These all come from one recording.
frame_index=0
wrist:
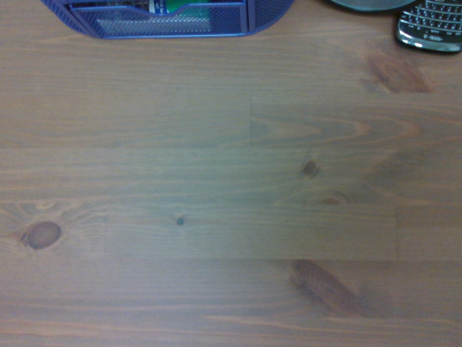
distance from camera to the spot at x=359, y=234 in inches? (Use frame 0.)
13.8 inches, roughly.
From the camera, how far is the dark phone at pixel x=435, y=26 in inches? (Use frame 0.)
That's 13.7 inches.
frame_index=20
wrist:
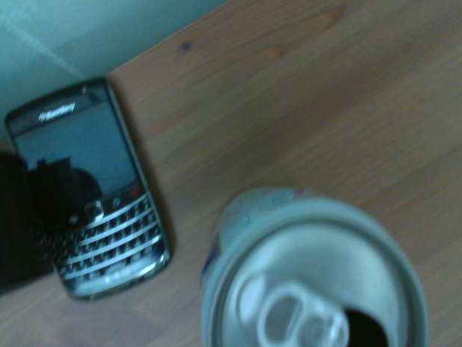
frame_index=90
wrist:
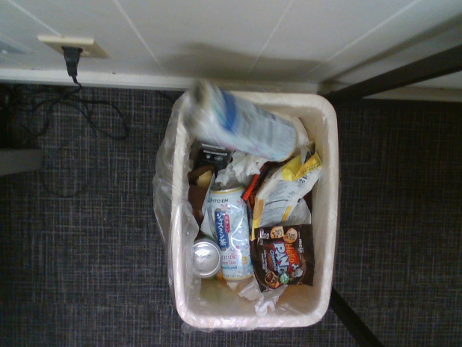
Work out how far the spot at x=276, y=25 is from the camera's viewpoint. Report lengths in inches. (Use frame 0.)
That's 14.2 inches.
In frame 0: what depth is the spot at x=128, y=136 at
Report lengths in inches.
It's about 14.4 inches away.
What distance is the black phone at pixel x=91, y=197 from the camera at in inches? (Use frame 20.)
Looks like 9.4 inches.
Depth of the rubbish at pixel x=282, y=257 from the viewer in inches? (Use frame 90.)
It's roughly 26.5 inches from the lens.
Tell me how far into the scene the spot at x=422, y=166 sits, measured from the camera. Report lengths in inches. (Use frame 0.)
It's about 13.8 inches away.
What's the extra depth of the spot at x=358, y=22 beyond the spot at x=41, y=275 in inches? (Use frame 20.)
The spot at x=358, y=22 sits 1.4 inches further back.
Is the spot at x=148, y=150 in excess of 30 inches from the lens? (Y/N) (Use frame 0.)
N.
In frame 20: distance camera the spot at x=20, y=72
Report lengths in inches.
The depth is 10.3 inches.
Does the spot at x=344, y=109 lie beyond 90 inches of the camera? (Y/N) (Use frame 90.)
N.
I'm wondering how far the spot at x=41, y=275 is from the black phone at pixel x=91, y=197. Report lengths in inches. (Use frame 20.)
About 1.8 inches.
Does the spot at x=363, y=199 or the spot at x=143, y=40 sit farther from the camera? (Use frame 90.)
The spot at x=363, y=199 sits farther back.
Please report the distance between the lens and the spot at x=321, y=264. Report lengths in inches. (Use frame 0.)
Its depth is about 13.9 inches.
